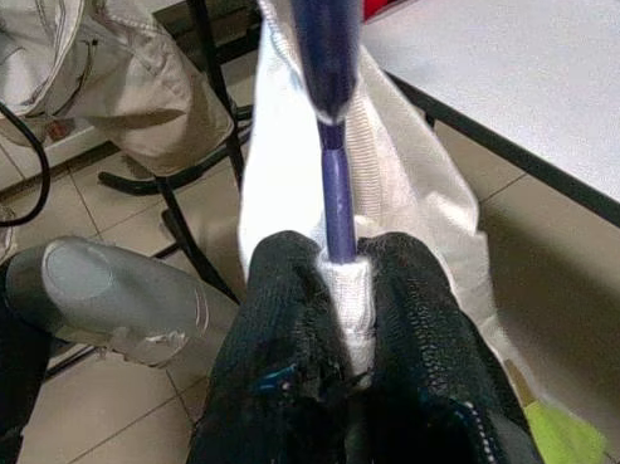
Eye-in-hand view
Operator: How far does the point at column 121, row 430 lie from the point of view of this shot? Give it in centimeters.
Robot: Roughly 100.8 centimeters.
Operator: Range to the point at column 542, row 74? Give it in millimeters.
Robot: Roughly 365 millimeters.
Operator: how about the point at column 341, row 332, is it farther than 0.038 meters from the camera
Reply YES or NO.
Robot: YES.
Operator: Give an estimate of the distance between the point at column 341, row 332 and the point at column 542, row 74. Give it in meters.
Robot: Roughly 0.355 meters.
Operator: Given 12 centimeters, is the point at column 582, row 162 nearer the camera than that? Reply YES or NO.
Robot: NO.
